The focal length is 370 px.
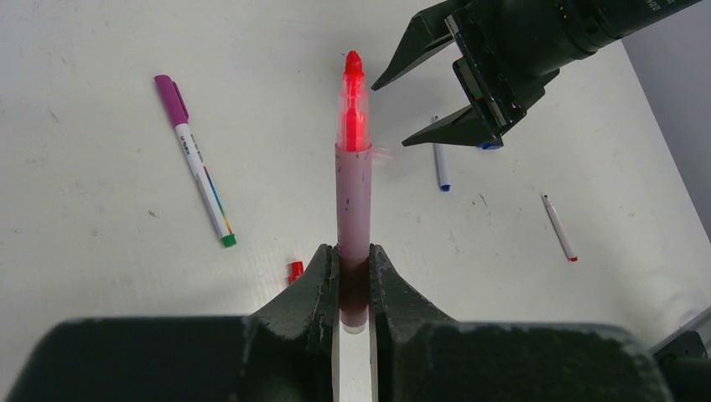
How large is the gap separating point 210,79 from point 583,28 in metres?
0.268

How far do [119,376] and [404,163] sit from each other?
345mm

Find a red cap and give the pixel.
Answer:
(295, 271)

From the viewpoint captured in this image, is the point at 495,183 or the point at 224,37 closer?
the point at 224,37

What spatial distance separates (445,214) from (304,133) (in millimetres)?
162

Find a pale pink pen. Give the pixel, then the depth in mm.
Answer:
(355, 193), 113 mm

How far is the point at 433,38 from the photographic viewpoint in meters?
0.244

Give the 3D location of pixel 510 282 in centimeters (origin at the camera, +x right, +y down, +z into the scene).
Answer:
(16.0, 8.4, 38.7)

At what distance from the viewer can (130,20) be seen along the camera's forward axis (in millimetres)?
284

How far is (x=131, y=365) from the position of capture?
0.107 feet

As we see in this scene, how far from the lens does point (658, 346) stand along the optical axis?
0.474 meters

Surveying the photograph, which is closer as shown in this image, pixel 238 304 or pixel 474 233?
pixel 238 304

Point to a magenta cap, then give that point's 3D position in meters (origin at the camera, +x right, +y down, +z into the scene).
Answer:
(171, 100), at (-0.143, -0.079, 0.273)

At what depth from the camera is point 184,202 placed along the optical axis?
0.266 m

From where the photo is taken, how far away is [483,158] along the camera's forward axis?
16.55 inches

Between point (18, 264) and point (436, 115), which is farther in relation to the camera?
point (436, 115)

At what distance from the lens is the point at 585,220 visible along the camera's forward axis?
0.476 m

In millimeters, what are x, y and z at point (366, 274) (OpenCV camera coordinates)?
(2, 24, 126)

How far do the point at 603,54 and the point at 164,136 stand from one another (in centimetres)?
70.7

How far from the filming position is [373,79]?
37.9cm
